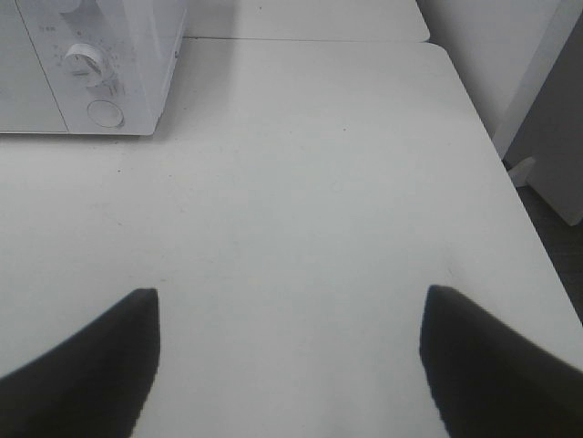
(1) The microwave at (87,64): does the gripper go up or down in its camera picture to point straight at it?
Solution: Up.
(2) Would a move to the left bring the gripper in line with the microwave?
Solution: Yes.
(3) Distance, please: fingertips to the round button at (104,113). A rough figure will do.
Solution: 0.44m.
